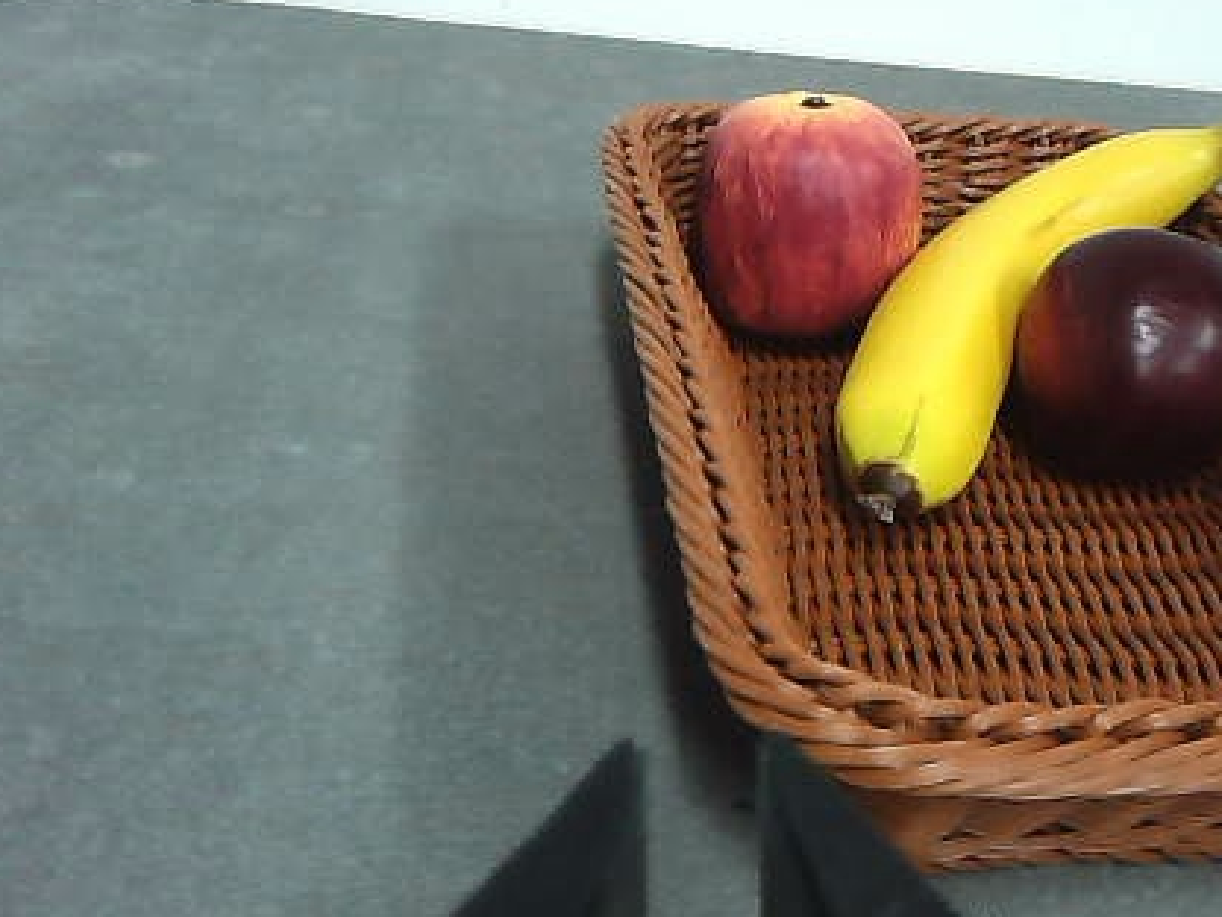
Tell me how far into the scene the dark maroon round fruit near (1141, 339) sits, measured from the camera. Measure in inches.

13.3 inches

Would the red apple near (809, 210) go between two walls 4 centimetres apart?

no

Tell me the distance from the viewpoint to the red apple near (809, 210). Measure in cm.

37.9 centimetres

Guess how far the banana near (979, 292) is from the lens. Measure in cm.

36.8 centimetres

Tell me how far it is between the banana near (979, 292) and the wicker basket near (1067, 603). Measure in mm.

93 millimetres

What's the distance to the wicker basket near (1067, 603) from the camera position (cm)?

32.6 centimetres

